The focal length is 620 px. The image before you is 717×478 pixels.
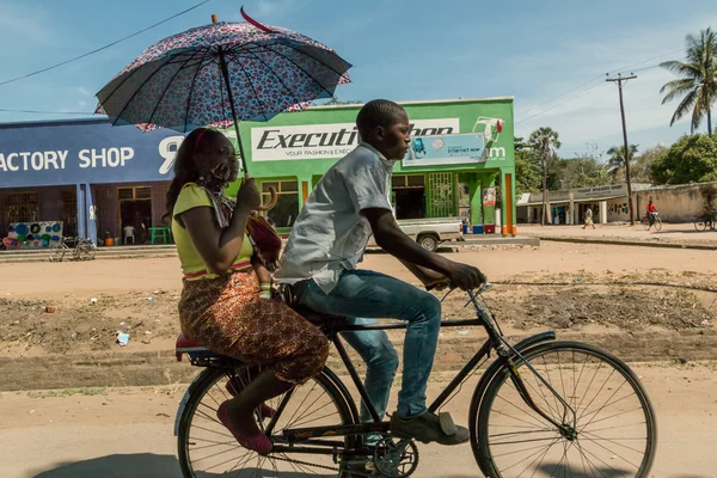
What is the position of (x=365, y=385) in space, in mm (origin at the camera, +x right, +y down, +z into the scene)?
(30, 671, 2848)

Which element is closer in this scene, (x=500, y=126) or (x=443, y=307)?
(x=443, y=307)

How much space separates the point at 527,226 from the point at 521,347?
58.6 metres

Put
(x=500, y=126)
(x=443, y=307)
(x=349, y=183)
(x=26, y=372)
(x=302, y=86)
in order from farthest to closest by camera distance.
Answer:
(x=500, y=126), (x=443, y=307), (x=26, y=372), (x=302, y=86), (x=349, y=183)

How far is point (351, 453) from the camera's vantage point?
276 cm

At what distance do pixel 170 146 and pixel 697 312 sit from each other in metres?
22.5

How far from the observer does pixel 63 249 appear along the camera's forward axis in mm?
22297

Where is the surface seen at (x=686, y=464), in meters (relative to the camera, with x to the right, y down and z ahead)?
(1.73, 1.18, 3.27)

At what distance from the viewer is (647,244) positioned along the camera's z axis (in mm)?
20891

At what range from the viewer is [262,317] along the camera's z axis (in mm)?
2561

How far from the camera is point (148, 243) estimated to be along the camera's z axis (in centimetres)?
2706

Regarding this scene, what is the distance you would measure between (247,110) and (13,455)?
2.47 meters

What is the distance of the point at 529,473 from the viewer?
311cm

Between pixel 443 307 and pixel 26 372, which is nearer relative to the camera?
pixel 26 372

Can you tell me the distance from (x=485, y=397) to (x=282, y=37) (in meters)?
1.94

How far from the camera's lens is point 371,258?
62.3ft

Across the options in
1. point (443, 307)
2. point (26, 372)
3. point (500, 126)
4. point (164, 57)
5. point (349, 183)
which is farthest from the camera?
point (500, 126)

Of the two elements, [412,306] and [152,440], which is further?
[152,440]

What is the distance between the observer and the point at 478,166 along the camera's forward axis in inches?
982

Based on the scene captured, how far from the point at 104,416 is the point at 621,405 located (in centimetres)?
343

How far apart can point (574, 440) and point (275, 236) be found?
5.48 ft

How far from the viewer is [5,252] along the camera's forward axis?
24656 millimetres

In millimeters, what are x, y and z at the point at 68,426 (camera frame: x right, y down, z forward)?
(-1968, 1270, 4219)
